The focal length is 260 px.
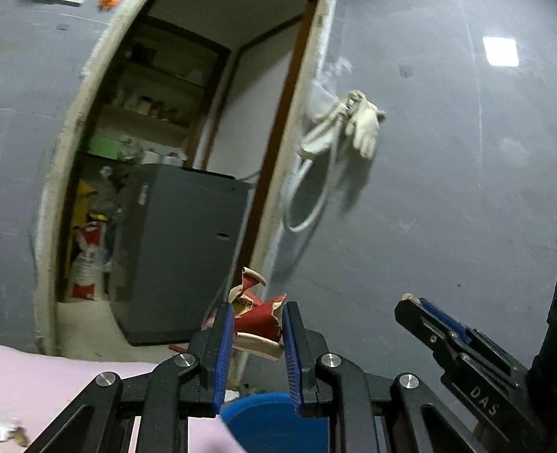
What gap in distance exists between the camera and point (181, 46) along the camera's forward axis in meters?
1.668

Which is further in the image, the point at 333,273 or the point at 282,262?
the point at 282,262

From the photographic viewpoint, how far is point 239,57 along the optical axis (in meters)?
1.821

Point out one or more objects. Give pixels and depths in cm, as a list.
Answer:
- dark grey cabinet (181, 250): 108.6 cm

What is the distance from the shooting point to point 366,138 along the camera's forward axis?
746mm

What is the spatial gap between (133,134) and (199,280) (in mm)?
1233

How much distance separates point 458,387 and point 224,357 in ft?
0.375

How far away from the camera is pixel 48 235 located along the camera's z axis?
461 mm

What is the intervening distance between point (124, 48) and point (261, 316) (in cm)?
173.9

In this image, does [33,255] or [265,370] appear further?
[265,370]

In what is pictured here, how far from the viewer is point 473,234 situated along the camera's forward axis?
1.772 feet

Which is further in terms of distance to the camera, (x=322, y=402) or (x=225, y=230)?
(x=225, y=230)

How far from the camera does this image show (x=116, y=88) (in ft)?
4.685

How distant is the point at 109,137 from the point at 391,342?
197.4cm

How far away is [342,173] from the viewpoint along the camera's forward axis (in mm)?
897

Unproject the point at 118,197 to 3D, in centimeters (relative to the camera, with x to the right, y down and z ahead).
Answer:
(-93.7, -18.6, 134.0)

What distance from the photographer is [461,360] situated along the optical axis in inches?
3.87

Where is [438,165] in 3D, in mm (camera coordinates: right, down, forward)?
(464, -180, 640)
